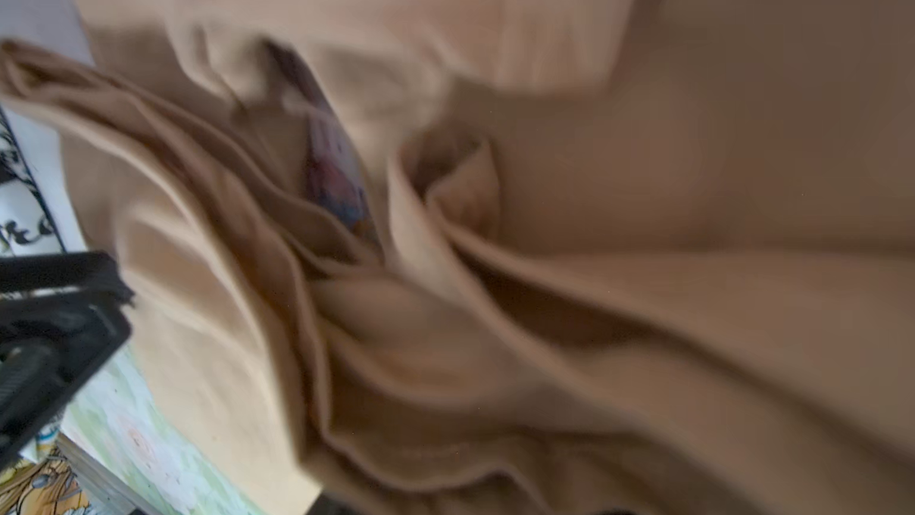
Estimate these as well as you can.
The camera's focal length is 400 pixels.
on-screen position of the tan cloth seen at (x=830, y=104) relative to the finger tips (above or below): above
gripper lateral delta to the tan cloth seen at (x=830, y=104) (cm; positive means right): 4.8
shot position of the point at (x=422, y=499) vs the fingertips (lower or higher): lower
